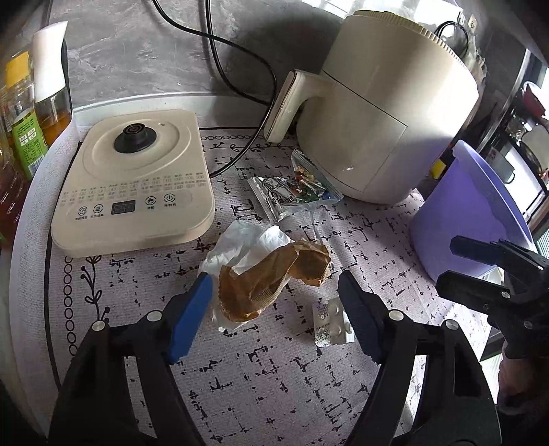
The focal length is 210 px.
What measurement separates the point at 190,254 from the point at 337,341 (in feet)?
0.474

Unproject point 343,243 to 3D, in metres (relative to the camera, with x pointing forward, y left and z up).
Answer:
(0.231, -0.079, -0.027)

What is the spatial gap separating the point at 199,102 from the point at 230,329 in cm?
31.2

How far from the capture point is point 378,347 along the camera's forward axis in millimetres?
60

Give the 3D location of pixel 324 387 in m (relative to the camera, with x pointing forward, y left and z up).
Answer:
(0.131, -0.042, -0.139)

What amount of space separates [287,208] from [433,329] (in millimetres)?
168

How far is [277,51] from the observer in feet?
0.854

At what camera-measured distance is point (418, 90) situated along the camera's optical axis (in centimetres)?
15.0

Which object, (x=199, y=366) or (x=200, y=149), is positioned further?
(x=200, y=149)

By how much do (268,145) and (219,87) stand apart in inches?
5.04

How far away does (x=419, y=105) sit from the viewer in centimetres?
16.3

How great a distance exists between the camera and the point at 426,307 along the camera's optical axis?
208 millimetres

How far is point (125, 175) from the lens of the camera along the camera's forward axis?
0.169 metres

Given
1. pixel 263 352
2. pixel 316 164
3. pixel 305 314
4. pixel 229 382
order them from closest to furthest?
pixel 229 382, pixel 263 352, pixel 305 314, pixel 316 164

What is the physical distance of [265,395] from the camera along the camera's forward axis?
0.119 m

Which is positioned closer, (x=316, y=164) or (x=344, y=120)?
(x=344, y=120)

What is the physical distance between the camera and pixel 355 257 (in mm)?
225

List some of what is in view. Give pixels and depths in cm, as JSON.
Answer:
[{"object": "small white blister pack", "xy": [331, 321], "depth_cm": 15.4}, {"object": "foil snack wrapper", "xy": [292, 192], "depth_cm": 22.0}, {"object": "crumpled brown-and-white paper wrapper", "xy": [275, 271], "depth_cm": 12.1}, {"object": "patterned mat", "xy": [275, 384], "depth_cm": 12.6}]
